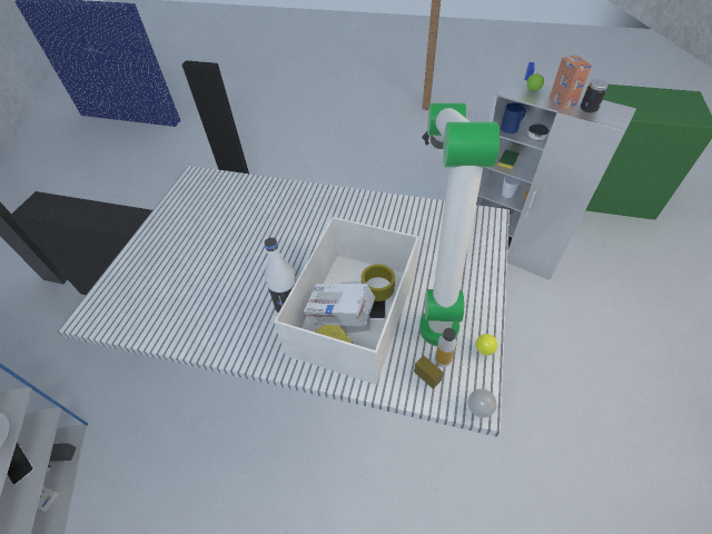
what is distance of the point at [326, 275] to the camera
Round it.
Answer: 1.3 meters
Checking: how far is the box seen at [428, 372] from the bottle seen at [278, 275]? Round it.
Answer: 0.4 meters
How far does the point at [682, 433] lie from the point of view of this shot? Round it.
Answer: 1.8 meters
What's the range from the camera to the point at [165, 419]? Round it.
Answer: 1.9 meters
